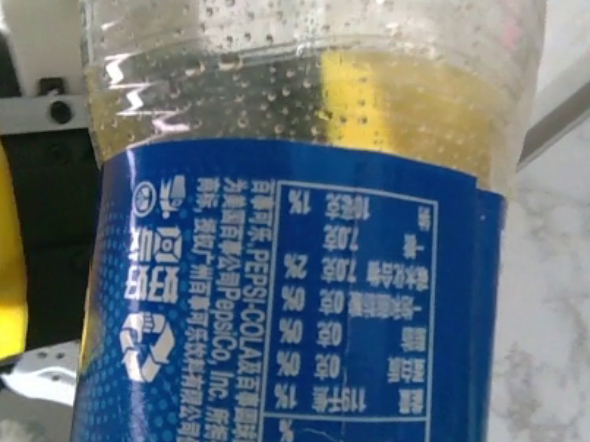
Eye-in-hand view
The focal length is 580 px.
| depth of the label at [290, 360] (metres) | 0.063 |
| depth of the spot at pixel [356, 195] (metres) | 0.067 |
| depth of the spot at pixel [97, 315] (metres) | 0.072 |
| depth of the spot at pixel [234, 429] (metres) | 0.061 |
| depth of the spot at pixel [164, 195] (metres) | 0.067 |
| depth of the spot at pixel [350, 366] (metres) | 0.064 |
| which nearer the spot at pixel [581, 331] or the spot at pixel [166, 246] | spot at pixel [166, 246] |
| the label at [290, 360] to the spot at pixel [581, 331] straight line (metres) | 0.478 |
